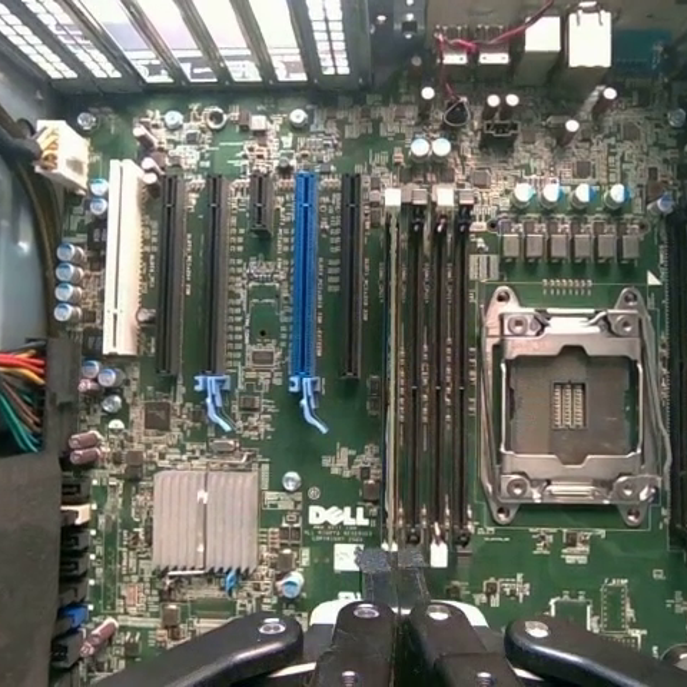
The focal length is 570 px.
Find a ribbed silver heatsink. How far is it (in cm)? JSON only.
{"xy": [206, 520], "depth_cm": 24.5}
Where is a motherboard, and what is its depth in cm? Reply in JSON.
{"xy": [264, 329], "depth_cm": 25.7}
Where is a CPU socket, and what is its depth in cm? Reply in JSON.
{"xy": [568, 402], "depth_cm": 24.7}
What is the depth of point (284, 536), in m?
0.250
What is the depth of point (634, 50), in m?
0.250
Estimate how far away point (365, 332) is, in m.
0.254
